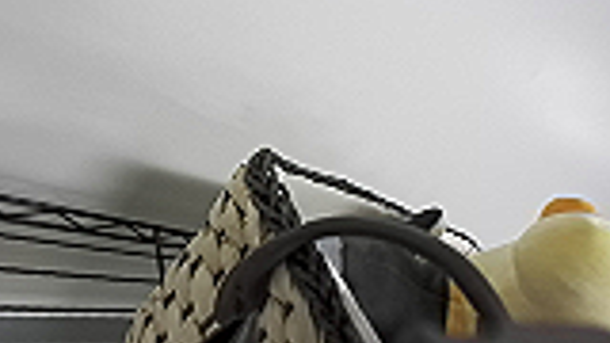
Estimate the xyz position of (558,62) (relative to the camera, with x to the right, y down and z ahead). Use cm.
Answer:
(40.4, -17.3, 55.2)

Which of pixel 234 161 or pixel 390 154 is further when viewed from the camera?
pixel 390 154

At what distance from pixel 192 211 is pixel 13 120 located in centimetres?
19.9

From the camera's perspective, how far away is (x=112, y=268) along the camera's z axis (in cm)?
43.0

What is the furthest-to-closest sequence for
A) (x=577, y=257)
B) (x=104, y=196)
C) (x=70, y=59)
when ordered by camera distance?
(x=104, y=196), (x=70, y=59), (x=577, y=257)

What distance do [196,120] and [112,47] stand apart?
0.10 metres

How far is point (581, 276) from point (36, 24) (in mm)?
391

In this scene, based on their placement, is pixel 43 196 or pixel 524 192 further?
pixel 524 192

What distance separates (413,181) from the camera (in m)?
0.58

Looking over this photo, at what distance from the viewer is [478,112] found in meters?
0.54

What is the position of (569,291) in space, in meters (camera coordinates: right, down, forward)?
(0.131, 0.059, 0.168)

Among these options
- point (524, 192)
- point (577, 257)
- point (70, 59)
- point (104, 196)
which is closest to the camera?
point (577, 257)

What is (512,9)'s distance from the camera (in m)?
0.44

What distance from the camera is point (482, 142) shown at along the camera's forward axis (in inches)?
23.76

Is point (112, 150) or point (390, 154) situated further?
point (390, 154)

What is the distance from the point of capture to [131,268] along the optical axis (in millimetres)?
441

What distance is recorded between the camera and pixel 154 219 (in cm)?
40.8

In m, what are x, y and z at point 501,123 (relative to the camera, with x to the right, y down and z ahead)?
(0.338, -0.082, 0.593)

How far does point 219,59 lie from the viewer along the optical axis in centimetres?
33.3

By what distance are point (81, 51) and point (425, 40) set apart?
0.36 metres

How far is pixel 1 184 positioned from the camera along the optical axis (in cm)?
32.0

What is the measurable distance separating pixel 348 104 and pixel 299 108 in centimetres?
6.8

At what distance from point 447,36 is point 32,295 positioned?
600 mm
